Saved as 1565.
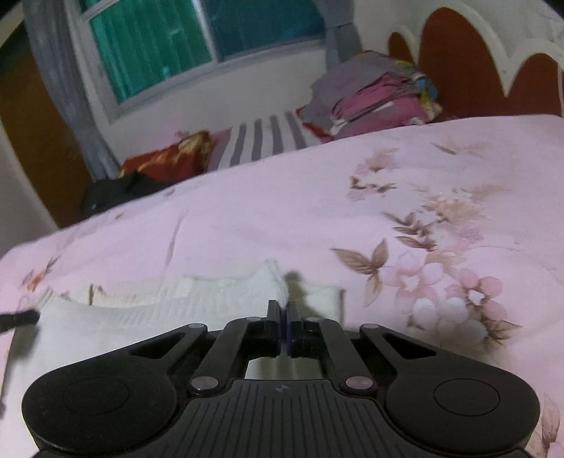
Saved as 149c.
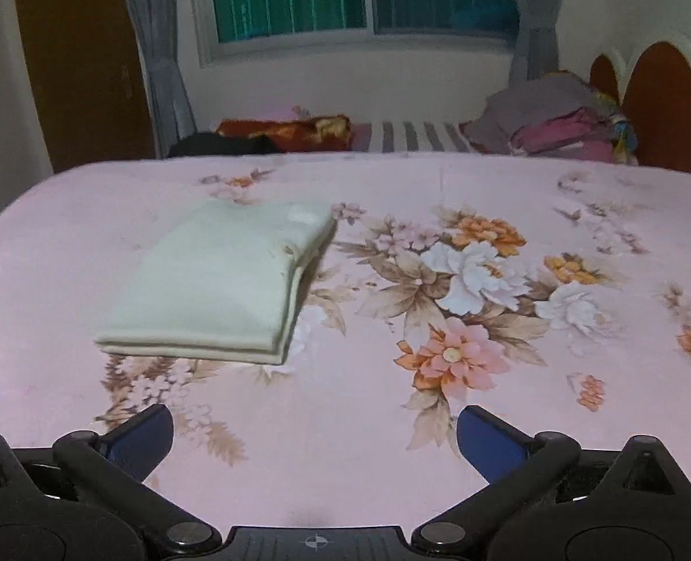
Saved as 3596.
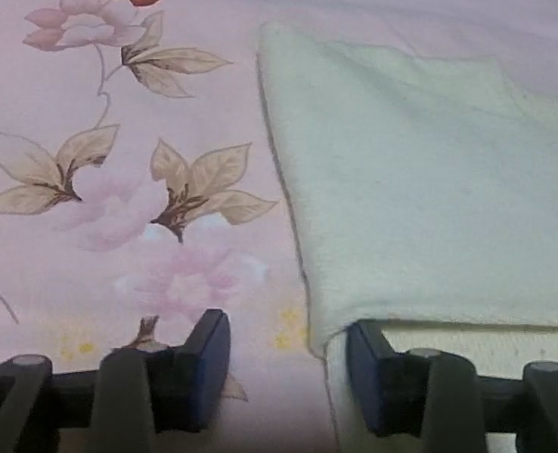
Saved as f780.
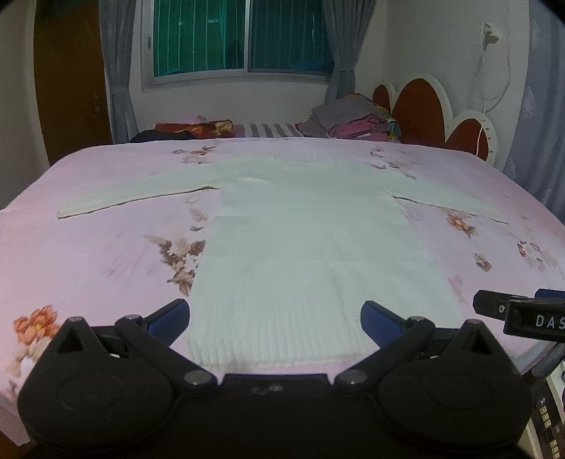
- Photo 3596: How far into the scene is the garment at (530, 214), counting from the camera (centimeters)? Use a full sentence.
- Seen from the camera, the garment at (530, 214) lies at a depth of 20.2 cm.
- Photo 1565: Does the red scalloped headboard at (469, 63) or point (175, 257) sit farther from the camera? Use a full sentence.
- Measured from the camera, the farther of the red scalloped headboard at (469, 63) and point (175, 257) is the red scalloped headboard at (469, 63).
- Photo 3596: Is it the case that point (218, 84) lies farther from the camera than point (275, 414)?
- yep
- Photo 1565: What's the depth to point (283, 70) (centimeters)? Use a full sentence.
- Point (283, 70) has a depth from the camera of 139.6 cm.
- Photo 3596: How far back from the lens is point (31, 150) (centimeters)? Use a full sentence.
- Along the camera's viewing axis, point (31, 150) is 18.0 cm out.
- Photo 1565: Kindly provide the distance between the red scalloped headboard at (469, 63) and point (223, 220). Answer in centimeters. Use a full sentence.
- A straight line from the red scalloped headboard at (469, 63) to point (223, 220) would be 113.1 cm long.
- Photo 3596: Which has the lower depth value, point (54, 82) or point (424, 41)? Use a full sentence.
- Looking at point (54, 82) and point (424, 41), what sits nearer the lens is point (54, 82).
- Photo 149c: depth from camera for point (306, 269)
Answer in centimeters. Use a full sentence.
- From where the picture was taken, point (306, 269) is about 44.1 cm away.
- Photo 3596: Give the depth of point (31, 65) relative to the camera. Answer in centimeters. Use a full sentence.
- The distance from the camera to point (31, 65) is 21.2 cm.
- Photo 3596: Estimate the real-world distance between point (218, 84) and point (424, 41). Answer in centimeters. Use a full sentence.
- The segment joining point (218, 84) and point (424, 41) has a length of 13.3 cm.
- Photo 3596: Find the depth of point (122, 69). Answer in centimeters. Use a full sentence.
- Point (122, 69) sits 22.2 cm from the camera.
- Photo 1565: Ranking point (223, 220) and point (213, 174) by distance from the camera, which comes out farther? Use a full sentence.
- From the camera's viewpoint, the farther of point (223, 220) and point (213, 174) is point (213, 174).
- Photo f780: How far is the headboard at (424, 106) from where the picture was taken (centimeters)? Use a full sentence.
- The depth at the headboard at (424, 106) is 134.4 cm.
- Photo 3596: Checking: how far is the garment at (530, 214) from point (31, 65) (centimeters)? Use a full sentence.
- From the garment at (530, 214) to point (31, 65) it is 21.1 cm.
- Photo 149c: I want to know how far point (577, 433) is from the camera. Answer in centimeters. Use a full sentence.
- The distance from the camera to point (577, 433) is 25.4 cm.
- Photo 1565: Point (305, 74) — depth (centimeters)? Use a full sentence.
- By my estimate, point (305, 74) is 141.9 cm from the camera.
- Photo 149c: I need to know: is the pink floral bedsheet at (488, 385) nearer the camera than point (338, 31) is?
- yep
